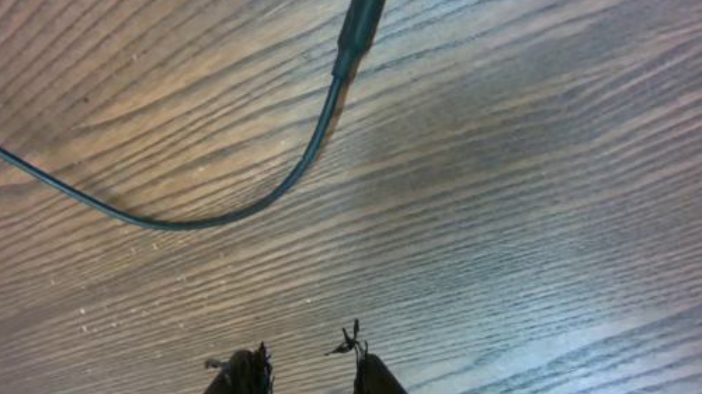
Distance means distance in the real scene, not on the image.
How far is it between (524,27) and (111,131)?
17.8cm

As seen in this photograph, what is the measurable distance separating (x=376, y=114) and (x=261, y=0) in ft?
0.21

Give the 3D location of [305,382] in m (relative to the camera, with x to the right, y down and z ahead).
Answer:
(-0.022, 0.090, 0.217)

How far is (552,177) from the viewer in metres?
0.17

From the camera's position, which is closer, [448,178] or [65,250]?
[448,178]

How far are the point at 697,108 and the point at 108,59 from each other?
22.9 cm

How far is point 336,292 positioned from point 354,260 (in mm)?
18

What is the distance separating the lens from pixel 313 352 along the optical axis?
0.696ft

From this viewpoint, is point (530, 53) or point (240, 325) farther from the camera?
point (240, 325)

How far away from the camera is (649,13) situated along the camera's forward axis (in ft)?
0.52

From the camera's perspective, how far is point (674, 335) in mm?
181

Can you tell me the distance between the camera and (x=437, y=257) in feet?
0.62

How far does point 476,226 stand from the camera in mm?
185

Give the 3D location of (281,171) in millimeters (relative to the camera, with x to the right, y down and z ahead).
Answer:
(-30, -11, 194)

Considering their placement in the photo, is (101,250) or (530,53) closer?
(530,53)

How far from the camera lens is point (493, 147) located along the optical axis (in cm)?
17.6

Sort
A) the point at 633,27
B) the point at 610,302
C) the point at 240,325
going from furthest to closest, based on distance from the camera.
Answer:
the point at 240,325 → the point at 610,302 → the point at 633,27

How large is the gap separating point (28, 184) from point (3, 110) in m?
0.04

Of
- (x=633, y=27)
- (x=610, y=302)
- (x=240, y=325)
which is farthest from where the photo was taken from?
(x=240, y=325)

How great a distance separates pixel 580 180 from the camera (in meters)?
0.17

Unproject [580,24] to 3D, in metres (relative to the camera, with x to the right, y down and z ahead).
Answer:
(0.078, -0.059, 0.162)

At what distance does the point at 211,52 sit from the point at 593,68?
0.14m

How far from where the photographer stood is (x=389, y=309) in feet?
0.66
